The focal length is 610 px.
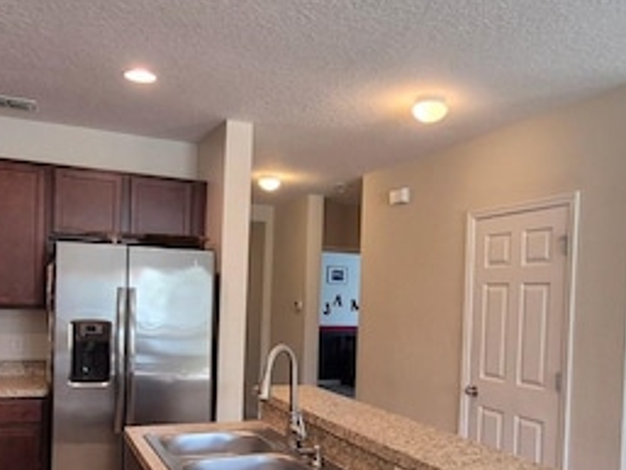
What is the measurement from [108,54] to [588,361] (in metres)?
2.76

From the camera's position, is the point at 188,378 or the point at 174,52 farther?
the point at 188,378

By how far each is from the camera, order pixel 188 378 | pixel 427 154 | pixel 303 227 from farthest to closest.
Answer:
pixel 303 227 → pixel 427 154 → pixel 188 378

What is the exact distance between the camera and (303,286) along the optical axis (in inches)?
251

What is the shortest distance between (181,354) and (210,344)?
18 centimetres

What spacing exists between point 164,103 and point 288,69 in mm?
912

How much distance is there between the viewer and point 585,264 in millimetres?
3151

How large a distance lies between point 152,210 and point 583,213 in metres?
2.62

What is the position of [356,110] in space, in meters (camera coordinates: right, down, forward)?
(0.26, -0.69, 3.62)

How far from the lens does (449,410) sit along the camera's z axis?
13.3 ft

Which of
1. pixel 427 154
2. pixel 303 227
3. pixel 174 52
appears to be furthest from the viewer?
pixel 303 227

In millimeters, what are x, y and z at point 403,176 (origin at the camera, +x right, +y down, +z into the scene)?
(716, -423, 4878)

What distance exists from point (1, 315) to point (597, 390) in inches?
141

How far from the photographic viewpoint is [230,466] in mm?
2058

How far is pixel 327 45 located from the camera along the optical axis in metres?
2.72

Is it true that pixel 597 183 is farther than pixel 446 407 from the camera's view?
No

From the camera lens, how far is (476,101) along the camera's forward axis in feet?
11.1

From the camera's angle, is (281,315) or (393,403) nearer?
(393,403)

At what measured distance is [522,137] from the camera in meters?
3.70

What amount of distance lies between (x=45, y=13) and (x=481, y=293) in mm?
2826

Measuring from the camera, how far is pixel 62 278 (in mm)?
3364

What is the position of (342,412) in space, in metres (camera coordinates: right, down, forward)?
(0.11, 0.67, 2.20)

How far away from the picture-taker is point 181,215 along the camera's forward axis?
4.14 meters
